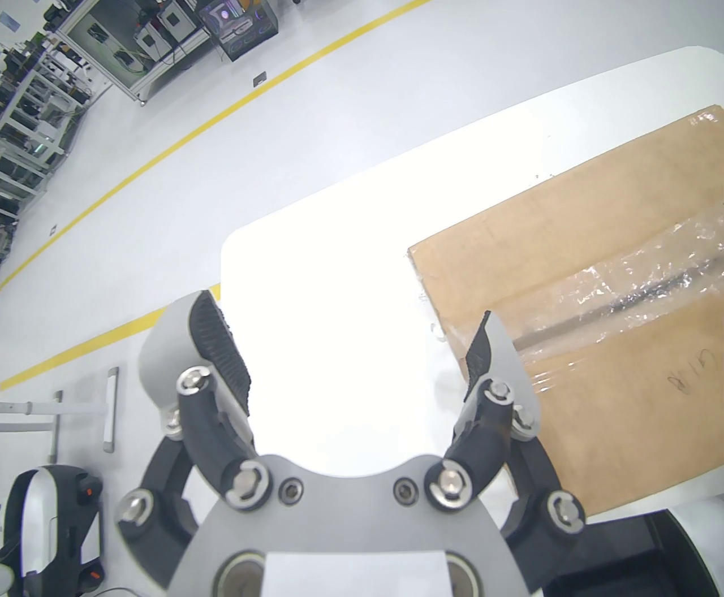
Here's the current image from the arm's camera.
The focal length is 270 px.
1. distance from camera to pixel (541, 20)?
It's about 115.4 centimetres away.
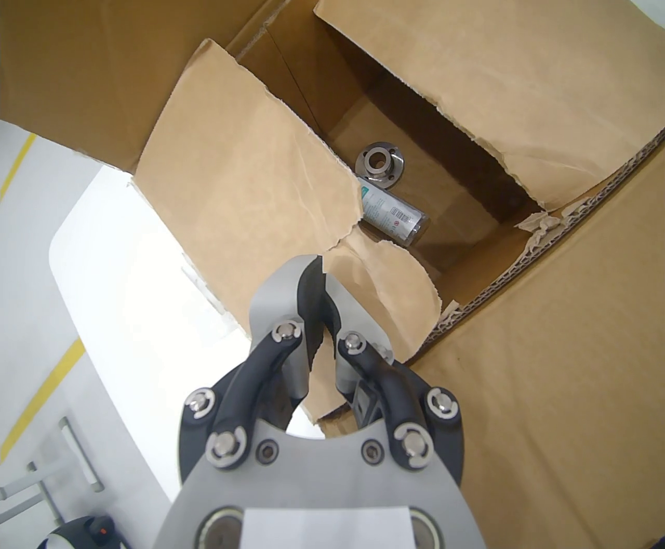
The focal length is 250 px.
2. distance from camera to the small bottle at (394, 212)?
It's about 25.2 centimetres away.
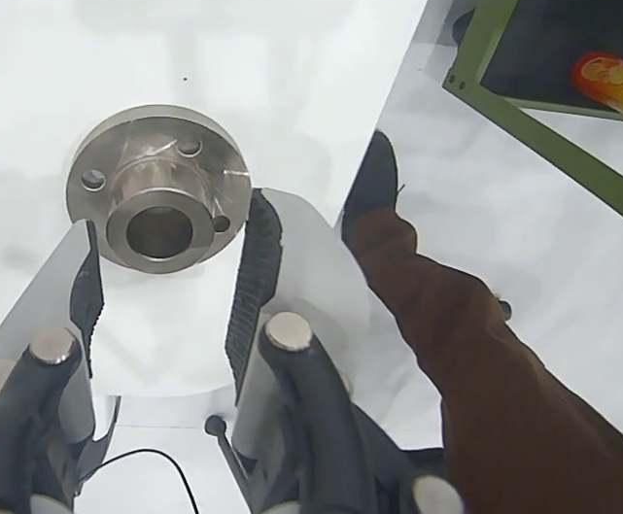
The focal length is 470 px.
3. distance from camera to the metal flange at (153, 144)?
It's about 12.4 centimetres away.
